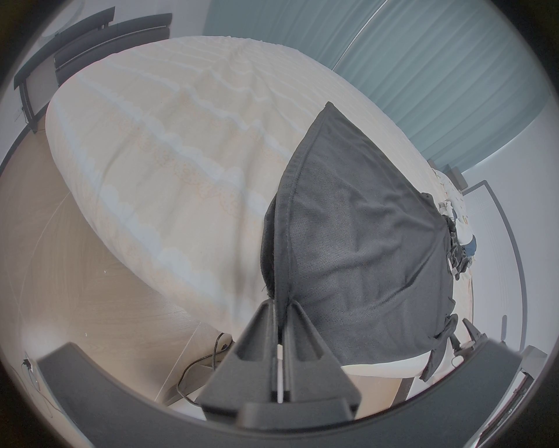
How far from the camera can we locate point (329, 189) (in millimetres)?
158

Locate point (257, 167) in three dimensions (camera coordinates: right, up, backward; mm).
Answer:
(-21, 55, -141)

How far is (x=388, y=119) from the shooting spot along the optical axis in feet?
2.498

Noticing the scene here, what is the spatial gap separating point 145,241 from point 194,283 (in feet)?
0.158

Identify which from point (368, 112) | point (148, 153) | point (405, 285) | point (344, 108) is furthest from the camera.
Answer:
point (368, 112)

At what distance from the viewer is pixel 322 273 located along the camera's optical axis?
0.380 feet

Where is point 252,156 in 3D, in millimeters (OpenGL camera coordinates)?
(-27, 68, -144)

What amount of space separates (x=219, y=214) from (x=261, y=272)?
2.12 inches

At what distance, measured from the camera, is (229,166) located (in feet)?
0.426

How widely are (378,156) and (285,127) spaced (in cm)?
21.1

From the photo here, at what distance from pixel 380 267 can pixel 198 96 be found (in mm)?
314

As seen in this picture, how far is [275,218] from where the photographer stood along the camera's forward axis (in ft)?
0.387

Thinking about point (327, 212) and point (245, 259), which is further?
point (327, 212)

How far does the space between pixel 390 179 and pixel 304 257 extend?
268mm

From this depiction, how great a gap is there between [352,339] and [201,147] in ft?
0.751

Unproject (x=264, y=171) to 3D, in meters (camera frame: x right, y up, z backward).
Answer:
(-0.015, 0.051, -0.142)

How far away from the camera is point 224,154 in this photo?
0.132 m

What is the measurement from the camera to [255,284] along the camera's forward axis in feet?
0.340

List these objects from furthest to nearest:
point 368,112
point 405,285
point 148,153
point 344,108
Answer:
point 368,112
point 344,108
point 405,285
point 148,153

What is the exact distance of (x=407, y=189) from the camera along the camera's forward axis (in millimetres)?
273

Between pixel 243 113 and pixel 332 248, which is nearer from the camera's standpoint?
pixel 332 248

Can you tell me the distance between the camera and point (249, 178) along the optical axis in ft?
0.437

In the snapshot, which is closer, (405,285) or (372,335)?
(372,335)
